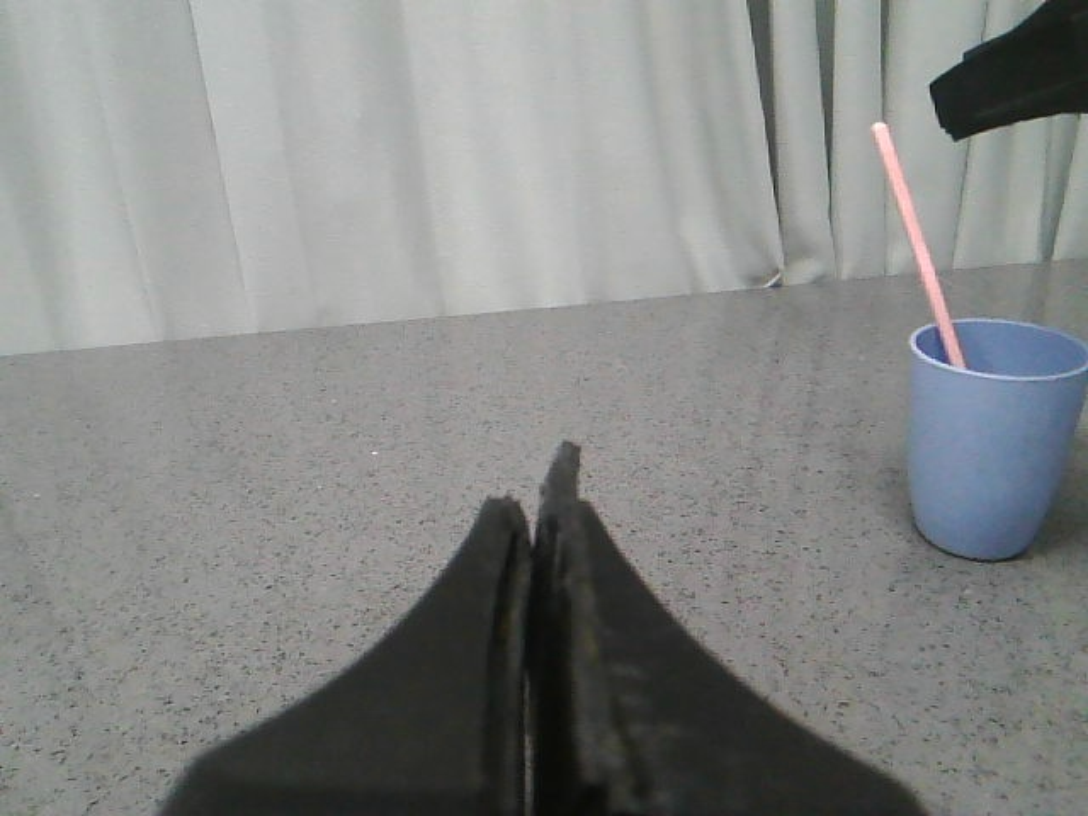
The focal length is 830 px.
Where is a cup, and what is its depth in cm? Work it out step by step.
Pixel: (993, 442)
Edge pixels: (994, 560), (999, 320)
Size in the image = √((999 - 994)² + (560 - 320)²) = 240 px
Real size ≈ 12.0 cm
Depth = focal length × real size / size in the image = 830 × 12.0 / 240 = 41.5 cm
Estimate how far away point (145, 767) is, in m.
0.34
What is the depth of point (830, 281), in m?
0.85
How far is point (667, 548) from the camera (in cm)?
44.6
